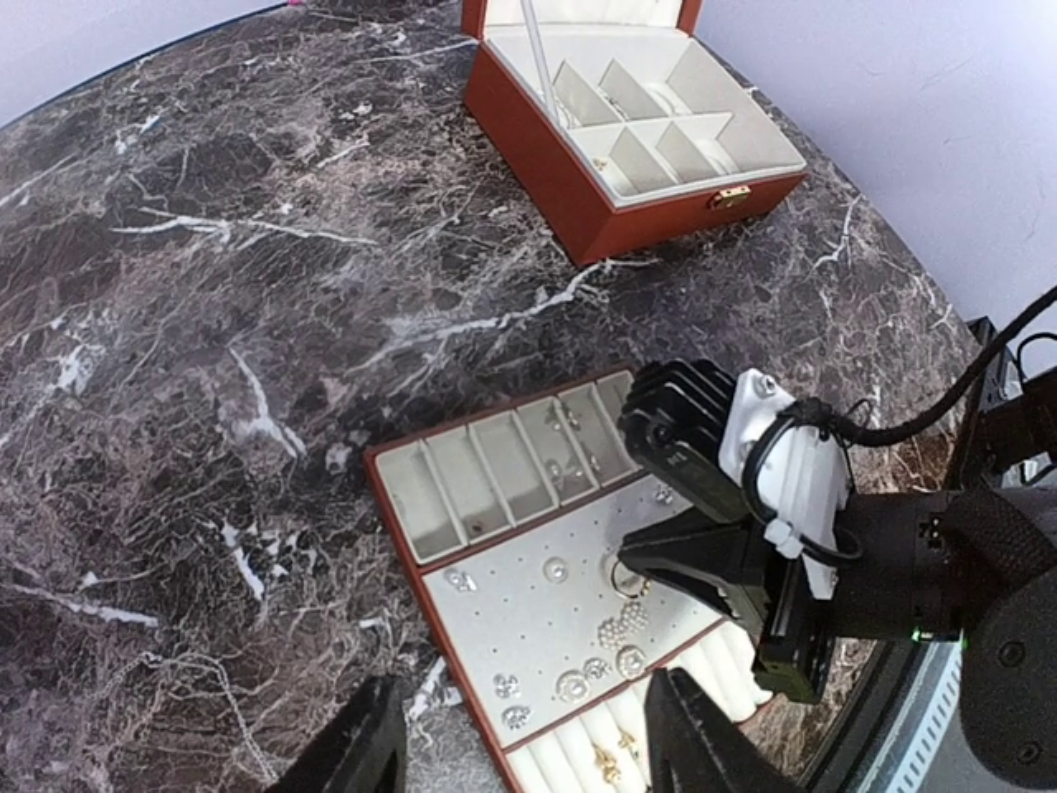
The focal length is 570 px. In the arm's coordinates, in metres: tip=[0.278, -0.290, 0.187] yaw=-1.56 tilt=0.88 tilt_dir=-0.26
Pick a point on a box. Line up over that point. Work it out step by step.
Box: pixel (636, 144)
Where the gripper would land: (411, 661)
Error right in the picture ≈ 0.136 m
Error up in the picture ≈ 0.335 m
Picture right, in the arm's axes = (cos(yaw), sin(yaw)) = (cos(-1.56), sin(-1.56)) = (0.011, -1.000)
Picture up, in the arm's axes = (-sin(yaw), cos(yaw)) = (1.000, 0.011)
Move = error right × picture right + error up × picture up = 0.136 × (0.011, -1.000) + 0.335 × (1.000, 0.011) = (0.336, -0.132) m
Goal = tip + move = (0.278, -0.290) + (0.336, -0.132) = (0.614, -0.422) m
Distance to move = √(0.336² + (-0.132)²) = 0.361 m
Lined up to begin with (within 0.02 m)? 0.361 ≥ 0.02, so no
